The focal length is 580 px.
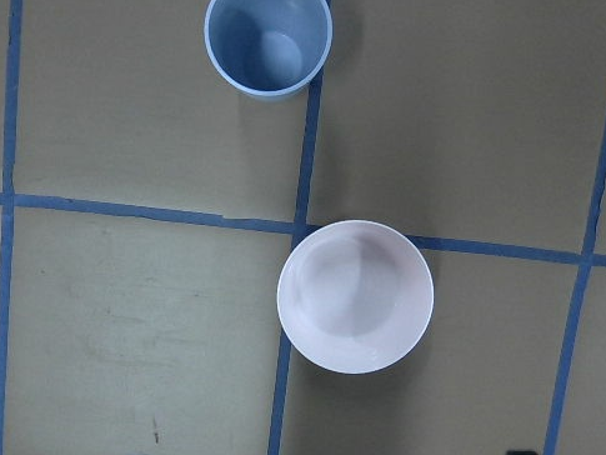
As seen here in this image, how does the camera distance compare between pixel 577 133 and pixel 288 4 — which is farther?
pixel 577 133

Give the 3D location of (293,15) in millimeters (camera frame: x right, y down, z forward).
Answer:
(-8, -157, 437)

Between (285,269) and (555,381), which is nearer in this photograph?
(285,269)

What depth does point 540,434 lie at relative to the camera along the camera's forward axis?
0.505 meters

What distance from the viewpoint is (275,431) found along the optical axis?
1.630ft

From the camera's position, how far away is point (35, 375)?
485 mm

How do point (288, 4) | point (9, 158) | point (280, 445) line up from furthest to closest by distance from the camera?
point (280, 445) > point (9, 158) > point (288, 4)

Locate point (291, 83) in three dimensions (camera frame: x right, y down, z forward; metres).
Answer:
(-0.009, -0.116, 0.471)

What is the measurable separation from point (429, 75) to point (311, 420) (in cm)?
30.5

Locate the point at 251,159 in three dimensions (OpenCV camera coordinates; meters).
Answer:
(-0.042, -0.056, 0.474)

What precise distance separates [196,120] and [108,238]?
122 millimetres

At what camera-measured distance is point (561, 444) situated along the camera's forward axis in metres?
0.507

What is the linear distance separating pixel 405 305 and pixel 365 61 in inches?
7.82

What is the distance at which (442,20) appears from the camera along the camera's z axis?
46.9 centimetres

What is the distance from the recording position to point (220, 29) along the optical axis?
16.08 inches

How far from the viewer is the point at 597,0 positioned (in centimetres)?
47.1

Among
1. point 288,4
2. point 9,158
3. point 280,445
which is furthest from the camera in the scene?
point 280,445

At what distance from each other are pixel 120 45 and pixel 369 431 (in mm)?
384

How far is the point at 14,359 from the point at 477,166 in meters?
0.423

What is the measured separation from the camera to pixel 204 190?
47.5cm

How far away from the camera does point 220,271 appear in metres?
0.482

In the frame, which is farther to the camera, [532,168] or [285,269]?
[532,168]

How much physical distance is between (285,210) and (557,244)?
0.749 ft
